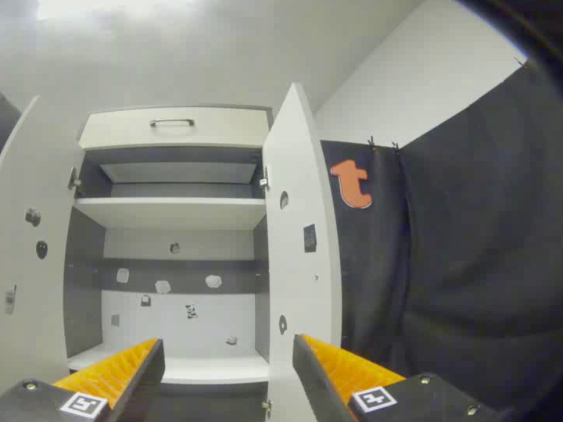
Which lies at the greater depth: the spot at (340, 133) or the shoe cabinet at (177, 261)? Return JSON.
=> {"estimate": "spot at (340, 133)"}
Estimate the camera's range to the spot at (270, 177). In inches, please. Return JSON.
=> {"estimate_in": 21.4}
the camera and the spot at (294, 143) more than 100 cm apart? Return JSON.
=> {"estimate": false}
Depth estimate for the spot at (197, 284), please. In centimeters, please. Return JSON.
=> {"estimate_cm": 69.4}
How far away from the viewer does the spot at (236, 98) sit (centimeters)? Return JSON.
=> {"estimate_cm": 217.0}
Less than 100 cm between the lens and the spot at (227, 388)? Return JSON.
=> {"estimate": true}
